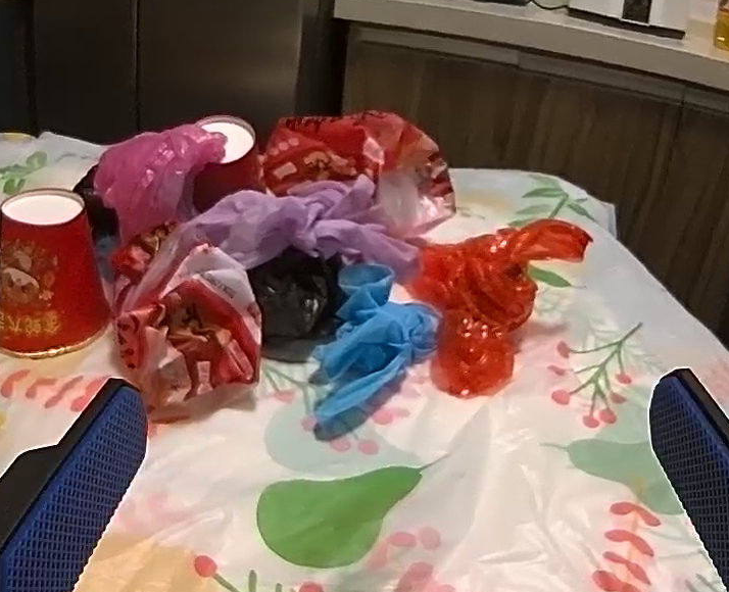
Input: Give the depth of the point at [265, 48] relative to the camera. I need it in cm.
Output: approx. 99.6 centimetres
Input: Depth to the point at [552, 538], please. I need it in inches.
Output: approx. 11.1 inches
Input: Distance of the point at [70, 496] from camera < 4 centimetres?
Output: no
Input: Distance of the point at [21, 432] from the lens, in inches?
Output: approx. 10.8 inches
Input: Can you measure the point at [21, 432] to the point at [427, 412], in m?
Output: approx. 0.217 metres
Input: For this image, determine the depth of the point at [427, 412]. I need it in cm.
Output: approx. 34.4 centimetres
